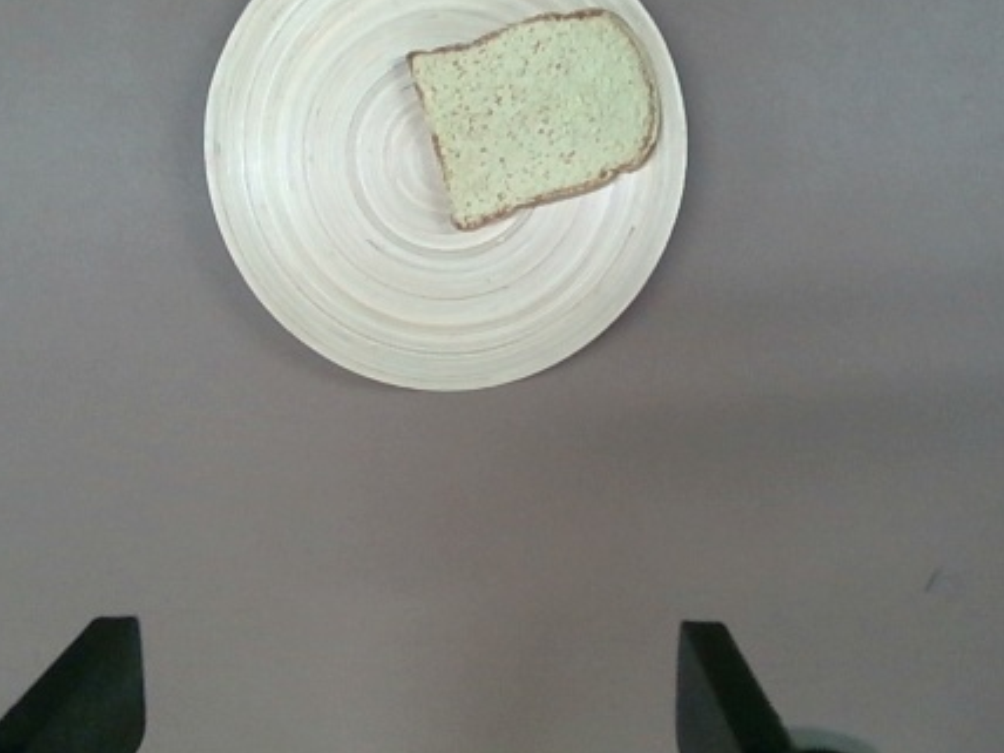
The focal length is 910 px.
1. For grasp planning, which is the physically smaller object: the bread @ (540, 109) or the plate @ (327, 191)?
the bread
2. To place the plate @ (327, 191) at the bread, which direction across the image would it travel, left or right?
right
